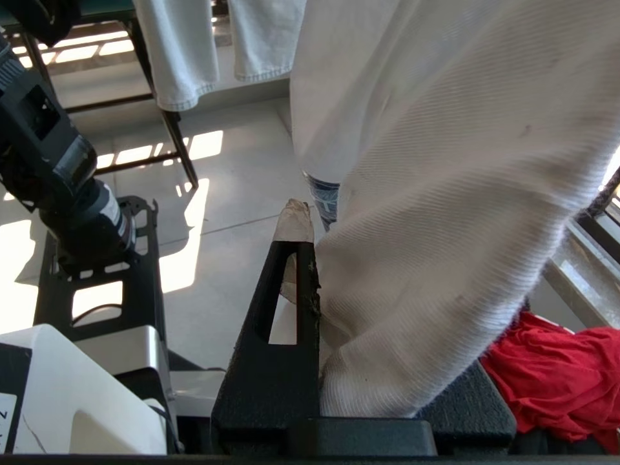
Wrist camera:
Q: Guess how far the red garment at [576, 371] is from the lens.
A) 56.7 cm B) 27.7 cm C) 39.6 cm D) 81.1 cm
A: A
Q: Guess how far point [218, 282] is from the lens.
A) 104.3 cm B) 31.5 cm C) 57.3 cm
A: A
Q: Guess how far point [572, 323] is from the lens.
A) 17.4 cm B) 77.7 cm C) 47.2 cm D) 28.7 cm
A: B
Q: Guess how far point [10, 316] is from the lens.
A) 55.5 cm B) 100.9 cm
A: B
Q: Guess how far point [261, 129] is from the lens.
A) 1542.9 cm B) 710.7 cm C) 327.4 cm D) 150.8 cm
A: D
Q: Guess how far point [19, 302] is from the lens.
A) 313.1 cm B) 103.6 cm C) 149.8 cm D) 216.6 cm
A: B
